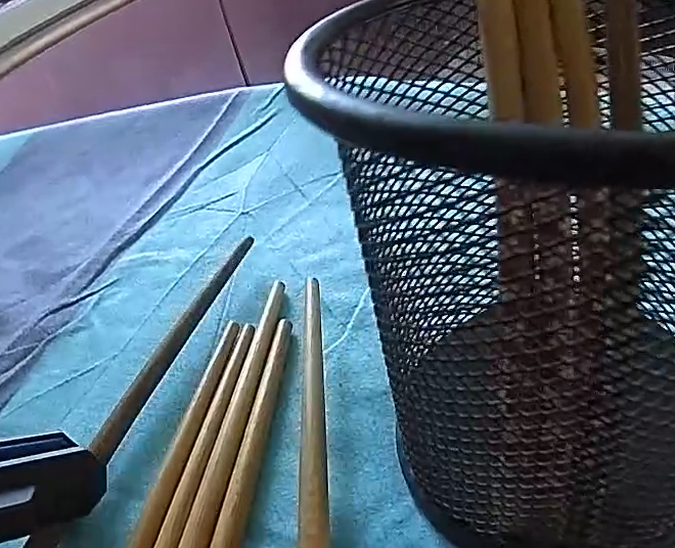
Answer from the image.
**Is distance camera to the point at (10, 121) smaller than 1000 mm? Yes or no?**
Yes

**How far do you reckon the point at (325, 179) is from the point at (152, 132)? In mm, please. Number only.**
126

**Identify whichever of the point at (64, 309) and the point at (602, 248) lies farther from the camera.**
point at (64, 309)

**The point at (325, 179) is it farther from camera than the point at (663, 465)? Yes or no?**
Yes

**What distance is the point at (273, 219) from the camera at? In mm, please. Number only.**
234

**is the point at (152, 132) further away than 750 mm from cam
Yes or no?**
No

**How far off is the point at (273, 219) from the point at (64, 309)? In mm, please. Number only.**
85

